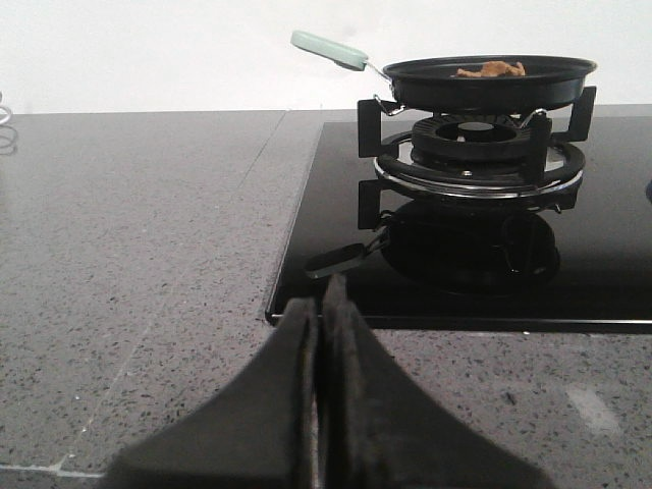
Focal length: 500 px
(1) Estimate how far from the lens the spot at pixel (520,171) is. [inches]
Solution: 15.2
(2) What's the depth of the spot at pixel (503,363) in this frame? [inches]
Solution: 8.7
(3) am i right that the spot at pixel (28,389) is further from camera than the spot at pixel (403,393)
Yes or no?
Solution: Yes.
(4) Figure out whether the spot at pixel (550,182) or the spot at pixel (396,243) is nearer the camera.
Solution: spot at pixel (396,243)
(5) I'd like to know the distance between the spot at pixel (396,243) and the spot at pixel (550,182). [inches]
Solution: 5.8
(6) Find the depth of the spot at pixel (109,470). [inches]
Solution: 2.1
